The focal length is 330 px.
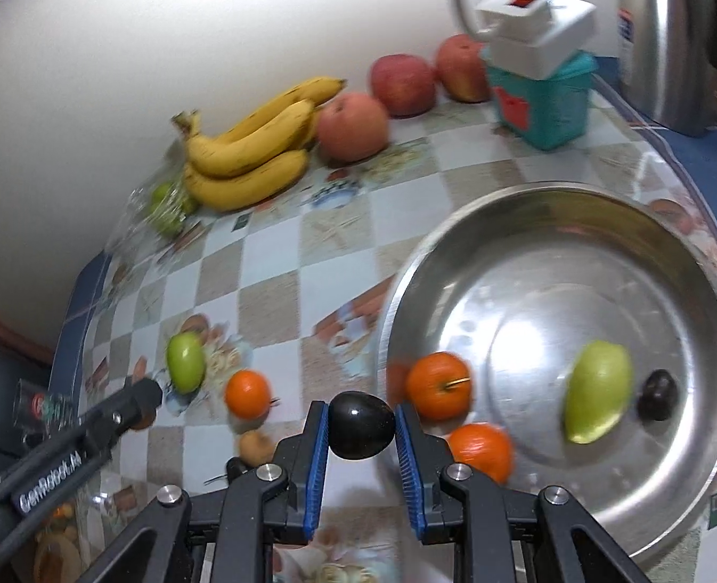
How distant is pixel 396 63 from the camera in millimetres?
283

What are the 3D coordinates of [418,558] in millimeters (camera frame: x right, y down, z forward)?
(36, 155, 141)

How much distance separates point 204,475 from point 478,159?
360 millimetres

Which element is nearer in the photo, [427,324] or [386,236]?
[427,324]

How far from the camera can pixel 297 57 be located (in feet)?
1.077

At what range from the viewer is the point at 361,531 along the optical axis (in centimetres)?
16.2

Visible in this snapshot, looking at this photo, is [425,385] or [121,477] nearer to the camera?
[425,385]

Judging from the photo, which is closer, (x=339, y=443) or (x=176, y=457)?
(x=339, y=443)

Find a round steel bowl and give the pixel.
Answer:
[680,503]

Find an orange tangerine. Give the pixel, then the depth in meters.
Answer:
(249, 394), 0.208 meters

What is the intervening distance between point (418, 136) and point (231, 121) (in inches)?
10.60

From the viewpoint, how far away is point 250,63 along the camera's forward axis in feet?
1.080

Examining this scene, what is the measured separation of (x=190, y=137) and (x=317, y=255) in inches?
9.60

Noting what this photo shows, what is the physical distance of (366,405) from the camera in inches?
4.43

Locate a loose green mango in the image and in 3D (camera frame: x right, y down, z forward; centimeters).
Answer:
(185, 361), at (-14.9, 5.7, 24.9)

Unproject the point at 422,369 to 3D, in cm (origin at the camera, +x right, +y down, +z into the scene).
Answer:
(3.5, 4.1, 17.0)

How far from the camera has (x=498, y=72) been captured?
20.8 cm

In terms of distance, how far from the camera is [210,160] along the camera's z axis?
1.049ft

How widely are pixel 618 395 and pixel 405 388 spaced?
0.387 ft

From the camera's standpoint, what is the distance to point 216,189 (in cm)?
34.2
